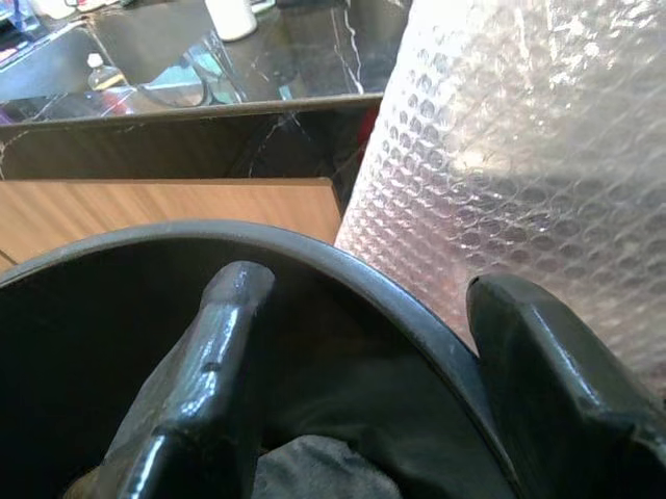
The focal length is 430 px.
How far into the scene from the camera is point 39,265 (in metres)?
0.183

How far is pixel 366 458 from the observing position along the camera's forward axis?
193 mm

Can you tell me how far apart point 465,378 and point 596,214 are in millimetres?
79

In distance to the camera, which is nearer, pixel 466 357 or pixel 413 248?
pixel 466 357

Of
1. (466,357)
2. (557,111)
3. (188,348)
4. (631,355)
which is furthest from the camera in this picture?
(631,355)

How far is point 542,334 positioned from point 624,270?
0.101m

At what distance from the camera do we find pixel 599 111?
0.126 meters

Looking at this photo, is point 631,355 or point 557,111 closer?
point 557,111

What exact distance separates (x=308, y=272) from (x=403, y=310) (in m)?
0.042

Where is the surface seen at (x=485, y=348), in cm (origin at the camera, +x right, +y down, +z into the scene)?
(3.5, 2.3, 9.9)

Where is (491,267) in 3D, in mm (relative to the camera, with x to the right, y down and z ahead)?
(61, 8, 167)

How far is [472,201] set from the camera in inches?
6.31

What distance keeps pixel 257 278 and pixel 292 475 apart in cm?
14.7

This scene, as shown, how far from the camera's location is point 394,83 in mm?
182

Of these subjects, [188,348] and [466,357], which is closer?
[188,348]

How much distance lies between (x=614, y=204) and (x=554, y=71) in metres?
0.046

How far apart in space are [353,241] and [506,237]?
95 millimetres

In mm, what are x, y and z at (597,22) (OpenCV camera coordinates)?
(73, -63, 118)

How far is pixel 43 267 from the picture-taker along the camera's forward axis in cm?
18.2

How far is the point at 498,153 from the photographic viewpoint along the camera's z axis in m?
0.147

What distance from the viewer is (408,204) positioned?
0.590 feet

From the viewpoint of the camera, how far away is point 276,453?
0.685 ft

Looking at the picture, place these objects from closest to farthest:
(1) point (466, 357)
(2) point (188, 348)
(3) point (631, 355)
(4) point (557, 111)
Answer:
(2) point (188, 348) → (1) point (466, 357) → (4) point (557, 111) → (3) point (631, 355)
